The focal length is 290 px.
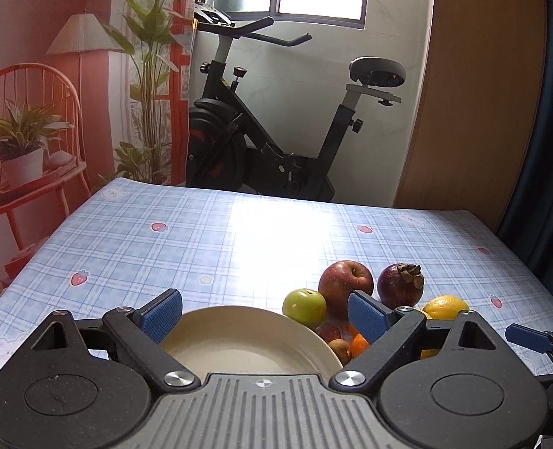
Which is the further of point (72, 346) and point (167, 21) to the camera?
point (167, 21)

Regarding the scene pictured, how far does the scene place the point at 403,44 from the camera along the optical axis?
38.04 inches

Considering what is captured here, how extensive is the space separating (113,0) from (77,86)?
0.970 ft

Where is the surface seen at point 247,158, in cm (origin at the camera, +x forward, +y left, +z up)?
(117.7, 11.7, 27.2)

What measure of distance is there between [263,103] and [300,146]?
0.941ft

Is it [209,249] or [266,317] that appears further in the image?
[209,249]

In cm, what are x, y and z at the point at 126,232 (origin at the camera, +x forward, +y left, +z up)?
(38.9, 21.9, -1.1)

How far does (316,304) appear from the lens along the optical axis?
0.27 metres

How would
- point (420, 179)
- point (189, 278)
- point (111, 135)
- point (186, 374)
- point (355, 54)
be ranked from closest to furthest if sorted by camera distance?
point (186, 374), point (189, 278), point (420, 179), point (111, 135), point (355, 54)

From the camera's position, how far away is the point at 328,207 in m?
0.53

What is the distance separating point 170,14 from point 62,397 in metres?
1.15

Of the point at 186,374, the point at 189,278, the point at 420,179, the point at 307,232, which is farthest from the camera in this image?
the point at 420,179

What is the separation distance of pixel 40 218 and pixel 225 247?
0.66m

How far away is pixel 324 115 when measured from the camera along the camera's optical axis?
127.2cm

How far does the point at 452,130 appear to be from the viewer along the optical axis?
0.55 metres

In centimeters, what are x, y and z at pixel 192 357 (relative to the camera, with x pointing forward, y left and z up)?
(24.2, 7.7, -12.3)

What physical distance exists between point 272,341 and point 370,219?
322mm

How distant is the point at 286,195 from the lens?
1122 millimetres

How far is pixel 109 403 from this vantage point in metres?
0.05

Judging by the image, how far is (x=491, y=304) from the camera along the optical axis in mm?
328

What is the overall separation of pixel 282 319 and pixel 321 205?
311 millimetres

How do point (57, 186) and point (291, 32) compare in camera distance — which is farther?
point (291, 32)

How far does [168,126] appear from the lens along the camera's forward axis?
1.01 metres
